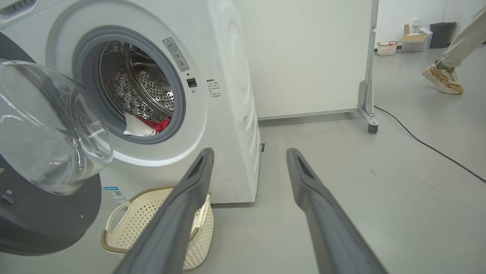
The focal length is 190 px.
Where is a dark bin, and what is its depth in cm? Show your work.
Position in the image: (442, 29)
Endpoints: (442, 22), (443, 47)
Size in pixels = sqrt((443 - 442)^2 + (47 - 22)^2) = 25 px
Actual size: about 21.6 cm
Distance from the camera = focal length * actual size / size in pixels = 190 * 21.6 / 25 = 164.2 cm
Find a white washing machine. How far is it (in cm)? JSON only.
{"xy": [81, 37], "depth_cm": 40.1}
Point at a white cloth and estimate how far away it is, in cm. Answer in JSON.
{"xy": [139, 128], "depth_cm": 53.3}
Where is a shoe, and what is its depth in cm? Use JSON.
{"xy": [441, 77], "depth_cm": 93.8}
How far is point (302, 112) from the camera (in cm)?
95.8
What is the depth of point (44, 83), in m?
0.305
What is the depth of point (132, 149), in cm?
53.9
